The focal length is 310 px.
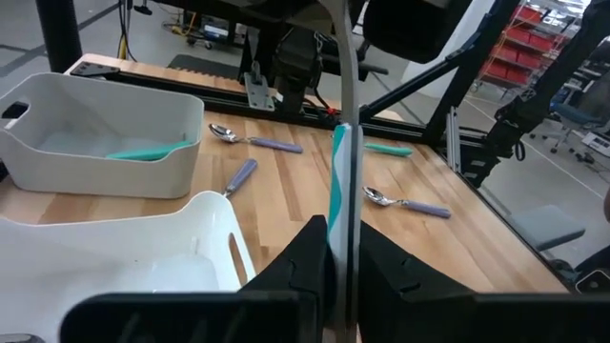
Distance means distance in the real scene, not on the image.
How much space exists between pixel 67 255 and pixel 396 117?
76.3cm

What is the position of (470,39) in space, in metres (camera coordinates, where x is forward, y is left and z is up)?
(0.625, -0.332, 0.276)

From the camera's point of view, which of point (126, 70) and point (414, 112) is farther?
point (414, 112)

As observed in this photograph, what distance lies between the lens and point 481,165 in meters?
0.820

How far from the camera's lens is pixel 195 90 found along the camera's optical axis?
592 millimetres

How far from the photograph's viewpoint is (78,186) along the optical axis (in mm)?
326

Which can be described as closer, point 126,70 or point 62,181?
point 62,181

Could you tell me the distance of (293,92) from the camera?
60.3cm

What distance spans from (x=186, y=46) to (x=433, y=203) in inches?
138.33

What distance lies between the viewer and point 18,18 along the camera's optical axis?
2.623 metres

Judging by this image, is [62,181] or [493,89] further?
[493,89]

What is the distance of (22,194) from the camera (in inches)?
12.40

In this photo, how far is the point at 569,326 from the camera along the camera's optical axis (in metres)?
0.036

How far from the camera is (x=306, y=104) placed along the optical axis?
67.0cm

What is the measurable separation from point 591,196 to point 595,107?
136.7 centimetres

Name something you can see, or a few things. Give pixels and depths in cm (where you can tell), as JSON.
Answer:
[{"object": "striped spoon", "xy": [338, 181]}, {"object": "grey bin", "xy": [57, 157], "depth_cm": 30.0}]

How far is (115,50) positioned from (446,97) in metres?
3.014

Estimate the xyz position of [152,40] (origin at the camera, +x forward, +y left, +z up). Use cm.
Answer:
(318.9, 162.3, 139.7)
